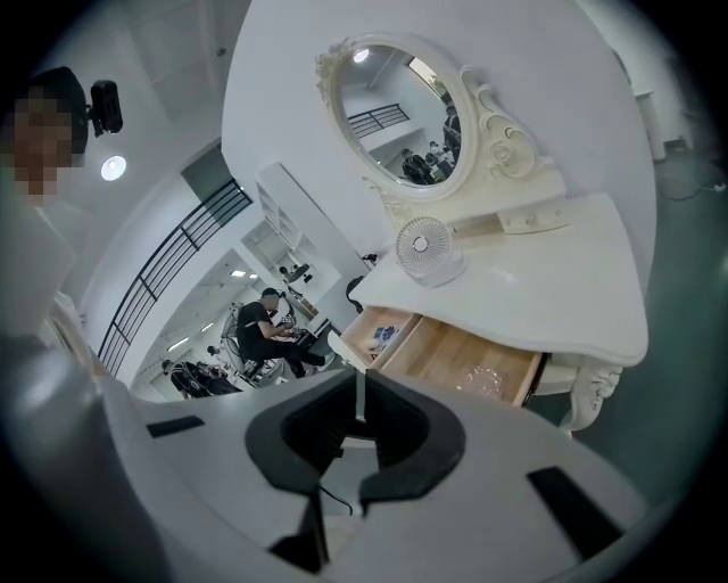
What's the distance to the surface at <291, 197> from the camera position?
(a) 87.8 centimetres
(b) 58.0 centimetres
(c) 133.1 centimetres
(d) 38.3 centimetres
c
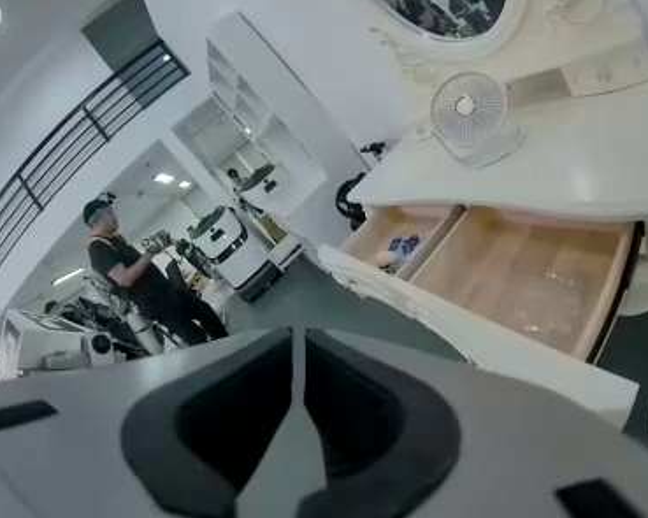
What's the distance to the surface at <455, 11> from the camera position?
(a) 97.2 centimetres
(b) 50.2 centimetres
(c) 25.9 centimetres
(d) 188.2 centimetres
b
